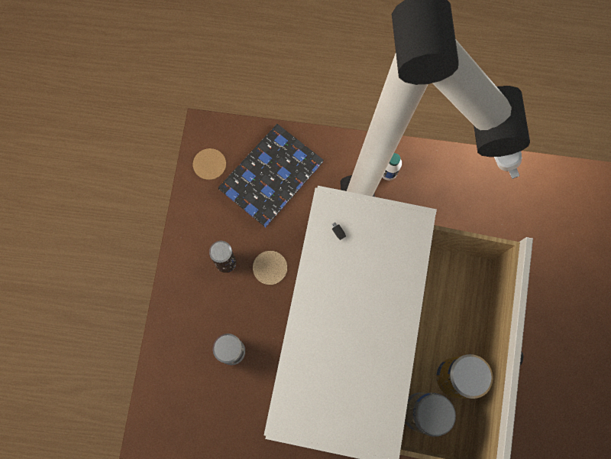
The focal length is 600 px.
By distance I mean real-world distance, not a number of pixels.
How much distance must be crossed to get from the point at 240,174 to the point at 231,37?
109.4 cm

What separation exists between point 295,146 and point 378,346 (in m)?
0.762

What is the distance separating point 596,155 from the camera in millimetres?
2361

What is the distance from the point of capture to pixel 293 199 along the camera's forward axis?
158.1cm

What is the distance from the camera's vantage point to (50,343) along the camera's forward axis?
2120 millimetres

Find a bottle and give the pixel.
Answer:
[392, 167]

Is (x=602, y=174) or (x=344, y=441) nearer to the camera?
(x=344, y=441)

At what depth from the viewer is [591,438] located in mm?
1441

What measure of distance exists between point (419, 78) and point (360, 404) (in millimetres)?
512

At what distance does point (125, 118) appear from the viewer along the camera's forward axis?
92.58 inches

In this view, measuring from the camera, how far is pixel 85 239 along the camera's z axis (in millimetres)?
2221

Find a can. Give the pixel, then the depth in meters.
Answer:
(464,376), 1.026 meters

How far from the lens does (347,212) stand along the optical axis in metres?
1.042

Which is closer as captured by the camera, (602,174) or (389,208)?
(389,208)

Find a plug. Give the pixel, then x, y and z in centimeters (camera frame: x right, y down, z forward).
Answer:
(338, 231), at (5.7, 0.3, 102.5)

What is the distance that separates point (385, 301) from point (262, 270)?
1.892ft

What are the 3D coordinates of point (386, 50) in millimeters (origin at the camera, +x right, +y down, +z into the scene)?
(335, -739, 2460)

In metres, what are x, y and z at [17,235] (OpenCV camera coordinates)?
(-1.070, 0.021, 2.219)

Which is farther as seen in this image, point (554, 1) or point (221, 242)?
point (554, 1)

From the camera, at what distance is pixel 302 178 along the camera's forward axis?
1581 millimetres
